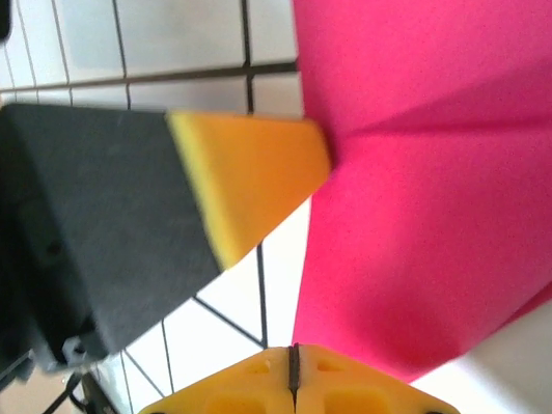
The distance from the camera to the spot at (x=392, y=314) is 103 mm.
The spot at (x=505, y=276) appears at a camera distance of 79 mm.
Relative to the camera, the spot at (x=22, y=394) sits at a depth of 632 mm.
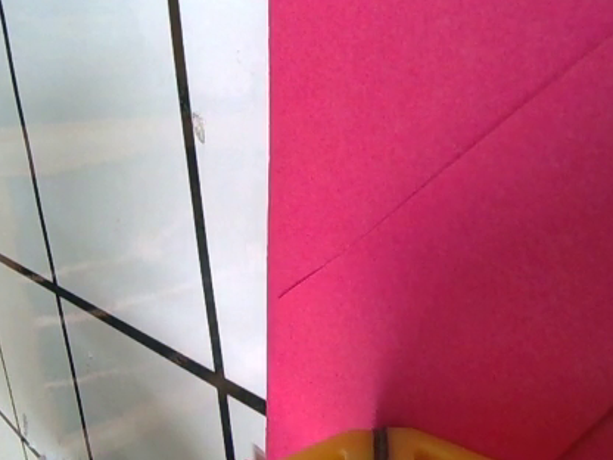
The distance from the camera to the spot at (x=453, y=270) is 75 mm.
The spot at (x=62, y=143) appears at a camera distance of 170 mm.
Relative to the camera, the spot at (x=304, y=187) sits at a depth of 94 mm.
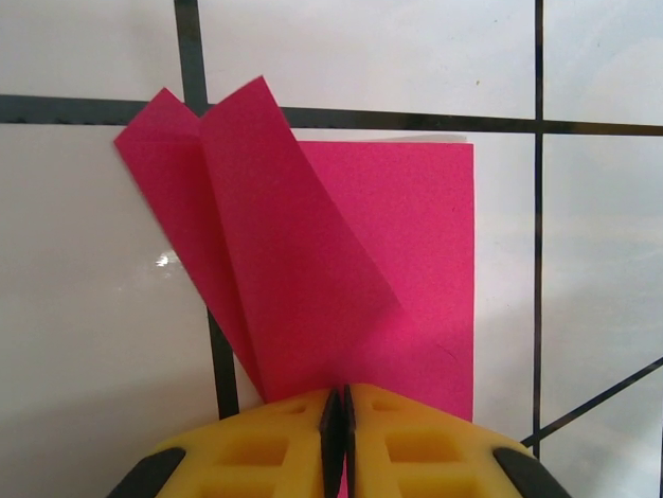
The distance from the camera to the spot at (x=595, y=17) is 134 mm.
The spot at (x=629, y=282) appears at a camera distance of 163 mm.
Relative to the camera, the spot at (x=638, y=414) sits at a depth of 178 mm.
